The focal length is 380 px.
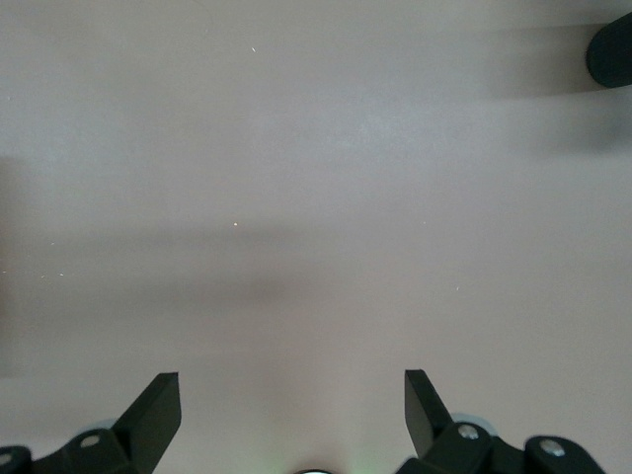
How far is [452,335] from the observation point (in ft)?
2.171

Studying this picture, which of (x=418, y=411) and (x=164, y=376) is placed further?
(x=164, y=376)

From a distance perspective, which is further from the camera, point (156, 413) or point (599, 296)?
point (599, 296)

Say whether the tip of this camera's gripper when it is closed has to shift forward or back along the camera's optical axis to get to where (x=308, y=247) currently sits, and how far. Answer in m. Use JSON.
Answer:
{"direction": "forward", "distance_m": 0.472}

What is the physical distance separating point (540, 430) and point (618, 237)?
0.370 meters

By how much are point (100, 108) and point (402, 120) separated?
18.78 inches

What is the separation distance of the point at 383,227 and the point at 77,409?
2.122 ft

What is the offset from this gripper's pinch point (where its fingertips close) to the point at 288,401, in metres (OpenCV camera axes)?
(-0.043, 0.235, 0.525)

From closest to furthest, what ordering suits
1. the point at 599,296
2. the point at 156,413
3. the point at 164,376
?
the point at 156,413 → the point at 164,376 → the point at 599,296

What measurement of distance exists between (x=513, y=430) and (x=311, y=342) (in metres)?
0.409

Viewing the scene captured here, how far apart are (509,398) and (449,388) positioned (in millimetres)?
110

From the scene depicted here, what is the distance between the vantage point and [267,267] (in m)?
0.643

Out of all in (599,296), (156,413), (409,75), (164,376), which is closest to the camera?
(156,413)

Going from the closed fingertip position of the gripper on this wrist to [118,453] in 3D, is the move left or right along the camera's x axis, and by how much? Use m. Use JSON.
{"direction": "left", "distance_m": 0.042}

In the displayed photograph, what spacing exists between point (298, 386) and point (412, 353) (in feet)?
0.691

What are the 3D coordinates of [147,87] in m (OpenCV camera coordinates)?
(-0.267, -0.236, 0.593)

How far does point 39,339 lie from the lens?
0.671m

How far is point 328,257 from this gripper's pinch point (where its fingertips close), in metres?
0.477

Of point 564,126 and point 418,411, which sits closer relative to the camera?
point 418,411

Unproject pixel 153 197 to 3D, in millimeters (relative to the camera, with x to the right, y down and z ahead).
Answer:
(-270, -66, 624)

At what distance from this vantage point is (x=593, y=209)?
2.031 feet

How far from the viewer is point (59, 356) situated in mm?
678

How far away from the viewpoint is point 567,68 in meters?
0.581

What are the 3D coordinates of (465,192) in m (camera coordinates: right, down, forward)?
(0.238, -0.075, 0.617)

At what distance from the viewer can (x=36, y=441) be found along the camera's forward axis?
71.0cm

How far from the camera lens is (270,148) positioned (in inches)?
23.93

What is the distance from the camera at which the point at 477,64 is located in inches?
22.89
